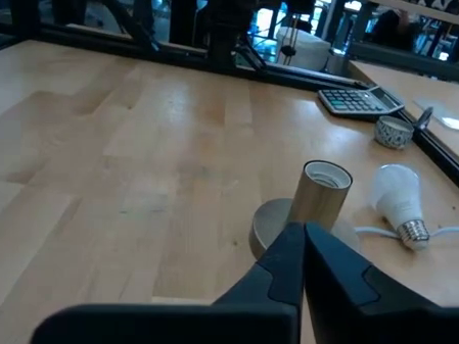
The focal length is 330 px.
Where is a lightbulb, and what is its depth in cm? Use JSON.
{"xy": [396, 182], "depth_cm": 35.1}
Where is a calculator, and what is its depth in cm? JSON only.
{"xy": [355, 104], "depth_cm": 64.4}
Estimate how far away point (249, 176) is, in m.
0.39
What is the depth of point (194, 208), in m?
0.32
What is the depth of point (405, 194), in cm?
34.3
